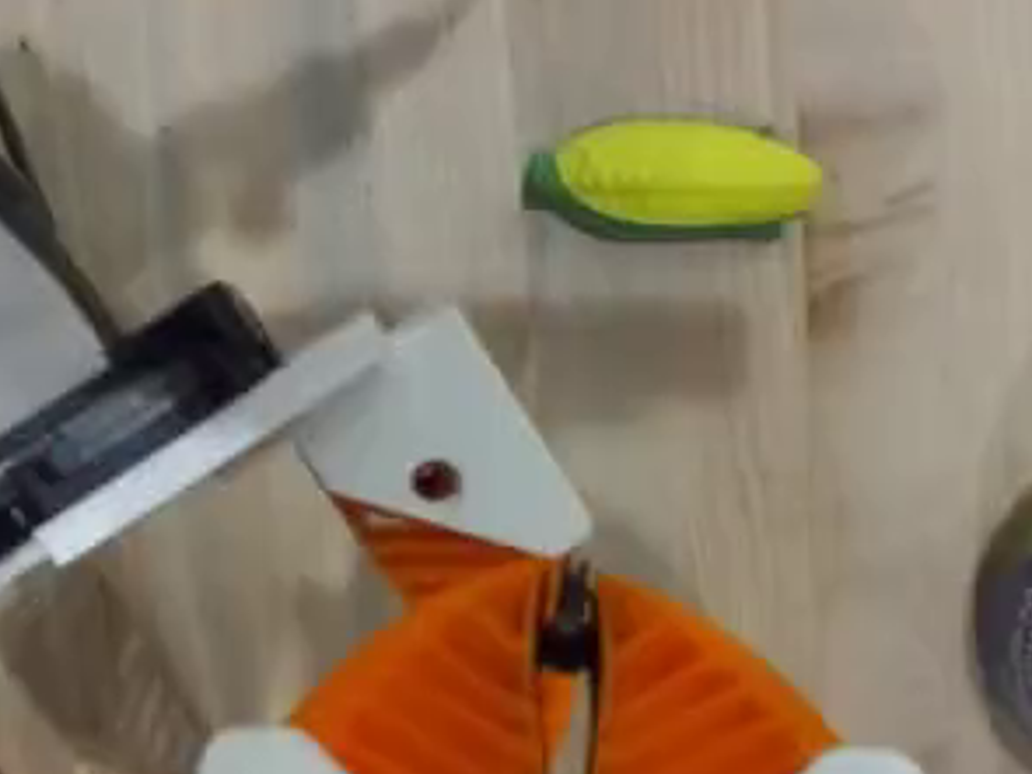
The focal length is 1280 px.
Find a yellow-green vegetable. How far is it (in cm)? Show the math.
Pixel: (680, 173)
Opposite edges: (522, 180), (820, 180)
Span in the image = 820 - 522 = 298 px
Real span: about 9.2 cm
Depth = focal length * real span / span in the image = 1280 * 9.2 / 298 = 39.5 cm
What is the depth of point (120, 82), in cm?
38.9
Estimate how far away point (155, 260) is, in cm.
40.0
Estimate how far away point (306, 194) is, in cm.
40.0
